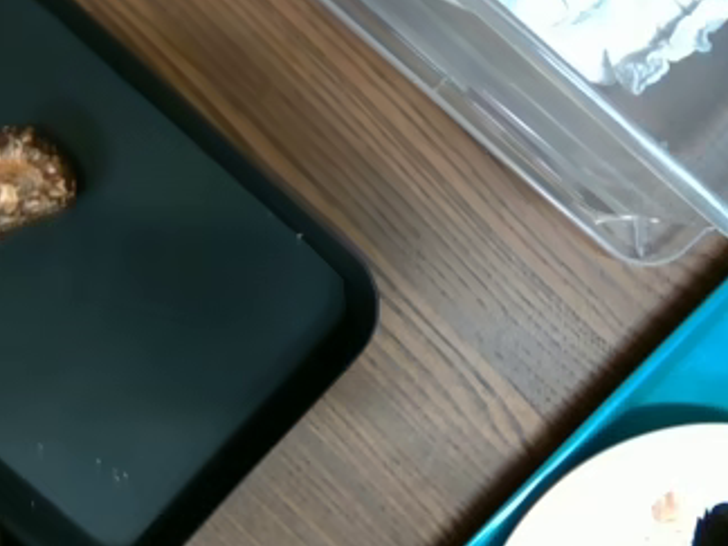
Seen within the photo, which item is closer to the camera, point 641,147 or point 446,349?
point 641,147

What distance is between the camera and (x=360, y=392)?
0.30m

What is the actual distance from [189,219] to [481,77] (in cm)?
12.6

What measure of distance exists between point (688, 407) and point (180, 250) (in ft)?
0.72

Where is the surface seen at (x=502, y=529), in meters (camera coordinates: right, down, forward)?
(0.057, 0.106, 0.302)

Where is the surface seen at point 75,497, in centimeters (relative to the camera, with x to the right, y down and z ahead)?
(-11.7, 9.1, 29.2)

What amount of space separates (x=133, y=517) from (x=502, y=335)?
16.8 centimetres

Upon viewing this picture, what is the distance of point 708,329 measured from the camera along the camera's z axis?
1.013ft

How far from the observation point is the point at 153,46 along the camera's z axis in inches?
11.50

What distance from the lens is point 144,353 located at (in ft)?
0.96

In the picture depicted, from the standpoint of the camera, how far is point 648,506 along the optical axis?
0.983 ft

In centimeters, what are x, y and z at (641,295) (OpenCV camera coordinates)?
(11.6, 0.9, 30.8)

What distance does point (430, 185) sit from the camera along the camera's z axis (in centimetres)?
30.1

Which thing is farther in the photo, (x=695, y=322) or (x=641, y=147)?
(x=695, y=322)

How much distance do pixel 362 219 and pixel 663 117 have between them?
0.427ft

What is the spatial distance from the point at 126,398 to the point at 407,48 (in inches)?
7.13

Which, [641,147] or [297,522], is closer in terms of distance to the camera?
[641,147]

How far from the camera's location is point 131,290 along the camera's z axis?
29.1cm

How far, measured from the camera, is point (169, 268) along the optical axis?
29.2cm

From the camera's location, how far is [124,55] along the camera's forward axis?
0.29 metres

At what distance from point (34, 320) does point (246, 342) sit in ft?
0.28
